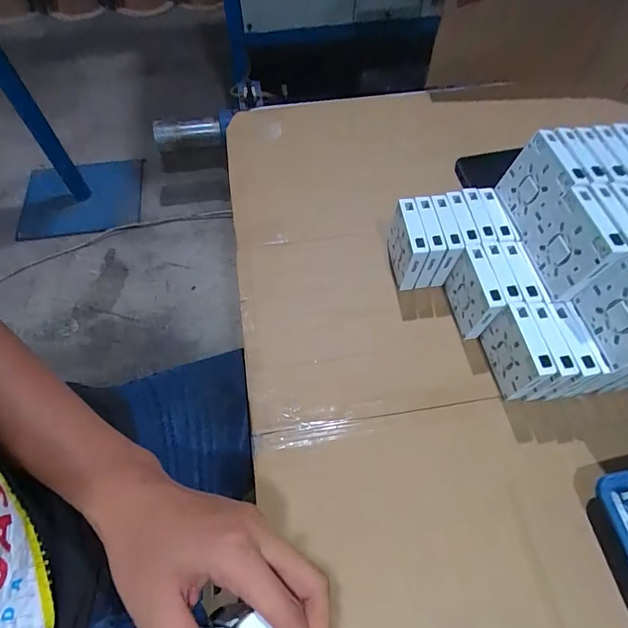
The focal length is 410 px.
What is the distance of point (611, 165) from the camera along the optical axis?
1.436 ft

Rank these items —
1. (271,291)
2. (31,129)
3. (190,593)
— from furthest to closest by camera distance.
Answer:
(31,129) > (271,291) > (190,593)

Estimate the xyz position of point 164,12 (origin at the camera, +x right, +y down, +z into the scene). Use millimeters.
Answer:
(-549, -1109, 1502)

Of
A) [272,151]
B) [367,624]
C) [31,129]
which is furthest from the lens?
[31,129]

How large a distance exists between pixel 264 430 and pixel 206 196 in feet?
4.484

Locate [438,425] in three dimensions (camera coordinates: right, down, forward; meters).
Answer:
(0.145, 0.129, 0.473)

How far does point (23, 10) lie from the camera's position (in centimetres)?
155.3

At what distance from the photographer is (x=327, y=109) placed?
773 millimetres

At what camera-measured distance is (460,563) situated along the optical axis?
1.377 feet

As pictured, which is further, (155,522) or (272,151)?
(272,151)

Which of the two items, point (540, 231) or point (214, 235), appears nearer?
point (540, 231)

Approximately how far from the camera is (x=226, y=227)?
1.525 meters

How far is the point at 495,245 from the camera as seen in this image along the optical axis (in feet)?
1.633

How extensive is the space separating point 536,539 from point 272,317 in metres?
0.385

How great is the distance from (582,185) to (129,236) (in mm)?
1477

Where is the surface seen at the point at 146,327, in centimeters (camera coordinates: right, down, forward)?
(-54.7, 4.4, 133.1)

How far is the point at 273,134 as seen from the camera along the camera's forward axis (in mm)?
729

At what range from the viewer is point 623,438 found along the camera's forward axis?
0.465m

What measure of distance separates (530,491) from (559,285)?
0.736ft

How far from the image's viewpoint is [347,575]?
415 millimetres

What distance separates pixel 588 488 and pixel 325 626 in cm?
35.0

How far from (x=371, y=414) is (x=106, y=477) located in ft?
0.959

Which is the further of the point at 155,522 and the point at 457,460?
the point at 457,460
